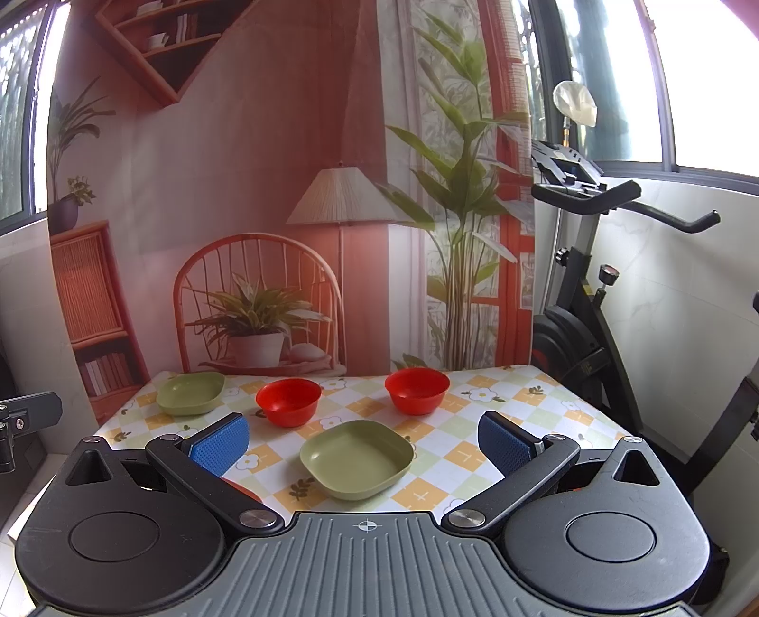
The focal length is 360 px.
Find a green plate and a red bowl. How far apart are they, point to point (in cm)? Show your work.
Green plate: at (354, 459), depth ≈ 51.5 cm
Red bowl: at (412, 382), depth ≈ 68.2 cm
Gap across the image ≈ 14.5 cm
Depth gap = 68.2 - 51.5 = 16.7 cm
Total distance = √(gap across the image² + depth gap²) = √(14.5² + 16.7²) = 22.1 cm
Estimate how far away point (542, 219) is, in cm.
114.1
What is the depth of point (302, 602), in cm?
3.8
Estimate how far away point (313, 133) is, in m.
0.682
